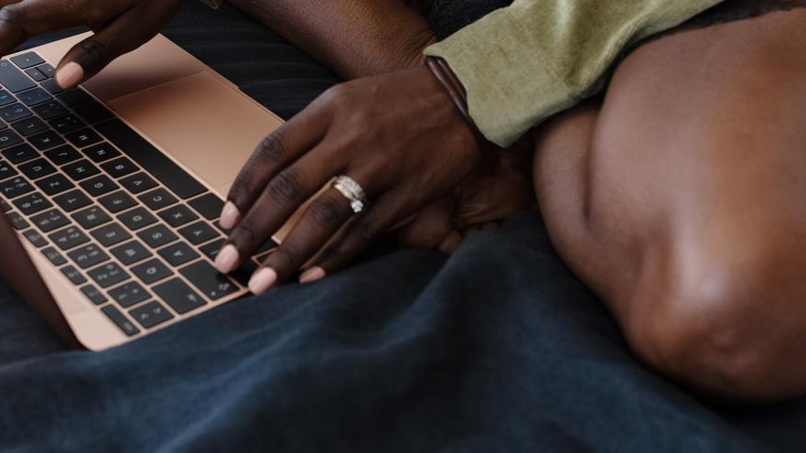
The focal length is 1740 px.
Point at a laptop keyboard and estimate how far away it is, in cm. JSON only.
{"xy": [98, 197], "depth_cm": 108.3}
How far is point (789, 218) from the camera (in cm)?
91.9
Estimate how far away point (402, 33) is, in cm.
128.6
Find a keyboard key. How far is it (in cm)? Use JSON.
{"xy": [150, 158], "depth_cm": 111.9}
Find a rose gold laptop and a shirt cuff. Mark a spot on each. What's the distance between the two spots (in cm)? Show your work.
Rose gold laptop: at (36, 147), depth ≈ 114.0 cm
Shirt cuff: at (504, 76), depth ≈ 107.2 cm
Gap across the image ≈ 30.1 cm
Depth gap = 114.0 - 107.2 = 6.8 cm
Straight-line distance = √(gap across the image² + depth gap²) = √(30.1² + 6.8²) = 30.9 cm
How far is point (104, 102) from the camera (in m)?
1.192
